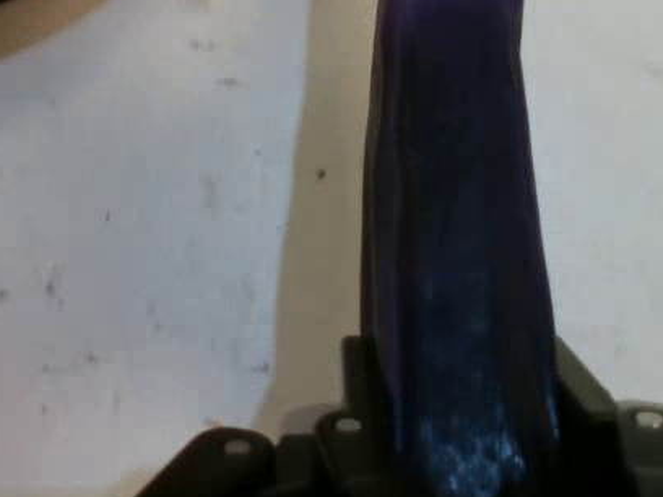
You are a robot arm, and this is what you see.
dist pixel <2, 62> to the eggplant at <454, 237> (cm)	16.0
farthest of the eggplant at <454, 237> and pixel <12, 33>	pixel <12, 33>
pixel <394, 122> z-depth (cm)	17.0
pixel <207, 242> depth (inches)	10.3
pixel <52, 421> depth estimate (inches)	9.9
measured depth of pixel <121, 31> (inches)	10.6
